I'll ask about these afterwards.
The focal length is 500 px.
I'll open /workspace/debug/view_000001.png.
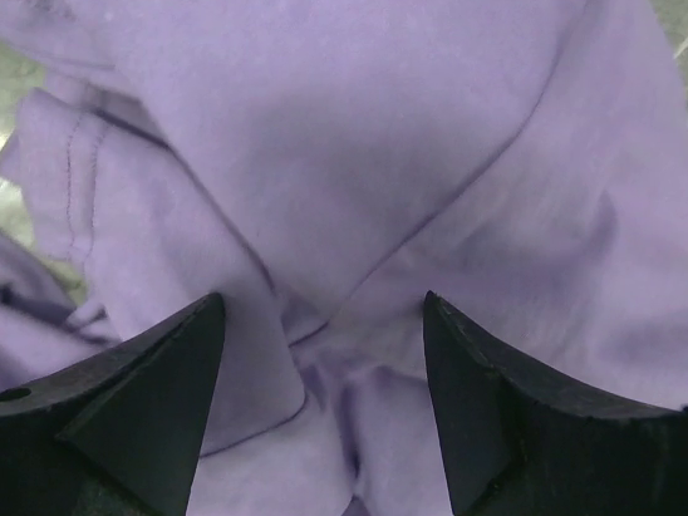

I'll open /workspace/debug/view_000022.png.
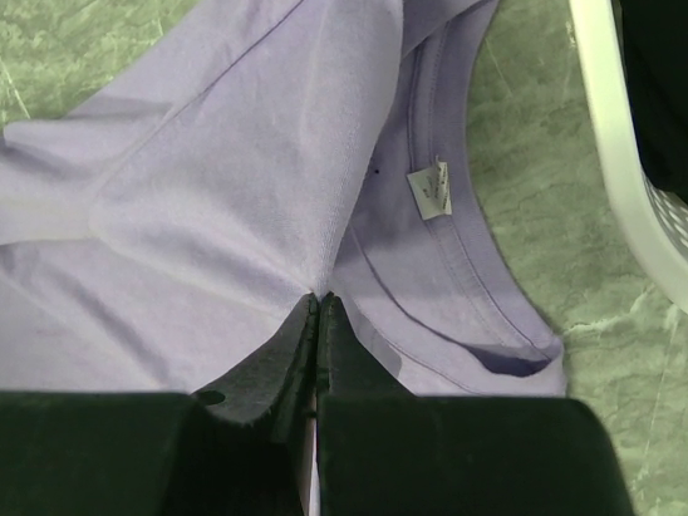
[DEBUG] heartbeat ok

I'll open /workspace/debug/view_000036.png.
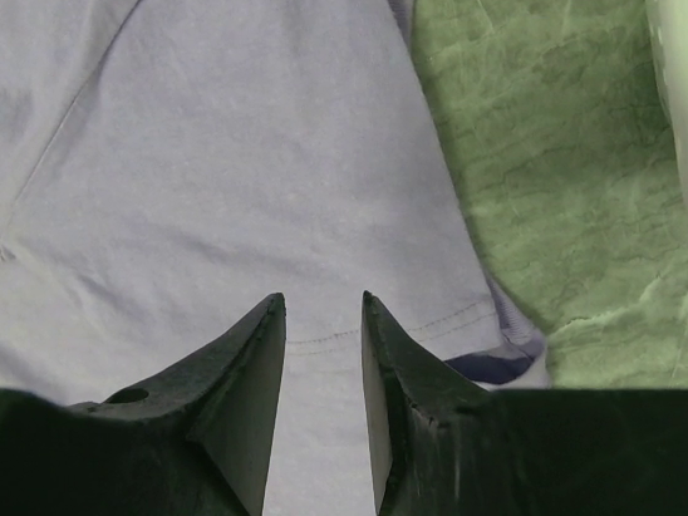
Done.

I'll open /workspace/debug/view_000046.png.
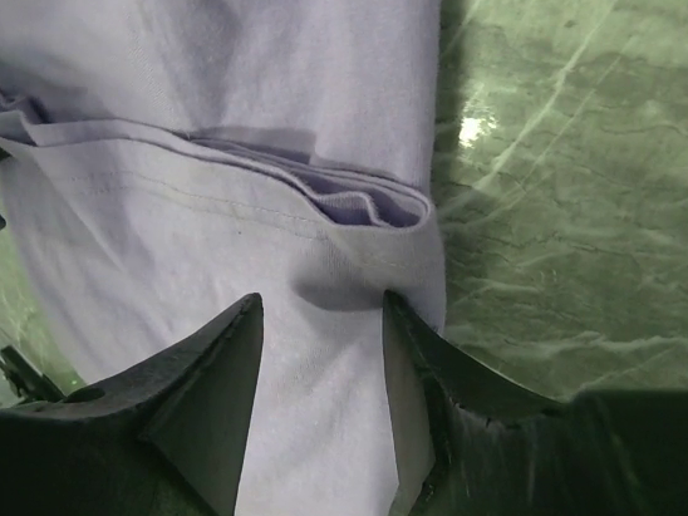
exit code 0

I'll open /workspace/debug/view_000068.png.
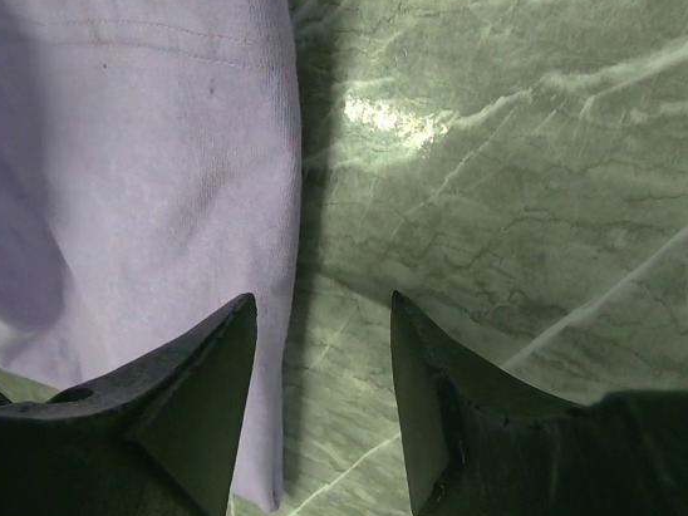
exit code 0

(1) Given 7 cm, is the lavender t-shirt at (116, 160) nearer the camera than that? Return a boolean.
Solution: False
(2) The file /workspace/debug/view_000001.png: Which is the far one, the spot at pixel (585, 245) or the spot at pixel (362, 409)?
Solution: The spot at pixel (362, 409) is further.
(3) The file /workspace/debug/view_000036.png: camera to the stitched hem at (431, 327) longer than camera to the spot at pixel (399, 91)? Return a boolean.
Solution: True
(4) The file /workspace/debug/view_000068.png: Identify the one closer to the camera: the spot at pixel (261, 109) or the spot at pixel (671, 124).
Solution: The spot at pixel (671, 124), by the look of it.
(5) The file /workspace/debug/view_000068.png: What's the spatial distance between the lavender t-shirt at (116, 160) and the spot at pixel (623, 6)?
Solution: About 15.3 cm.
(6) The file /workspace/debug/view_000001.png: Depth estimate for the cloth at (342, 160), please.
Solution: Close to 13.7 cm.
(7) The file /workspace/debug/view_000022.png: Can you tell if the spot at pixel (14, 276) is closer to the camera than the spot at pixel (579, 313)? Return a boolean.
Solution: False
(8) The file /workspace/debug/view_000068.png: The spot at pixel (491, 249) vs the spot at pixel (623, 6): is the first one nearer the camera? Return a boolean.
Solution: False
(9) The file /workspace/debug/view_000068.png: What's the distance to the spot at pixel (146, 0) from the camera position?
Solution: Depth: 12.4 cm.
